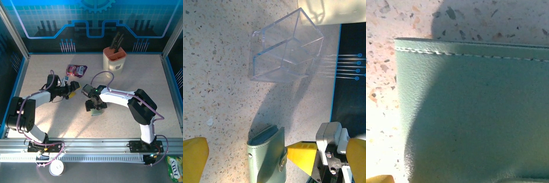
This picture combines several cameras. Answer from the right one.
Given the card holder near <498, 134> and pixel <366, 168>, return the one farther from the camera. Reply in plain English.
Of the card holder near <498, 134> and pixel <366, 168>, the one farther from the camera is pixel <366, 168>.

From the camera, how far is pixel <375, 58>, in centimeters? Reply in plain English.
Pixel <375, 58> sits 10.5 cm from the camera.

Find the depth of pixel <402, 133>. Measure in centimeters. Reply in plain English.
The camera is separated from pixel <402, 133> by 8.8 cm.

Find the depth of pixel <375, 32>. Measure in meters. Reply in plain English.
Relative to the camera, pixel <375, 32> sits at a depth of 0.102 m.

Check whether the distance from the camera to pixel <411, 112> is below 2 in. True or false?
false

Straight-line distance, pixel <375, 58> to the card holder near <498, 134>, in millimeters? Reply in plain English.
A straight line from pixel <375, 58> to the card holder near <498, 134> would be 64 mm long.

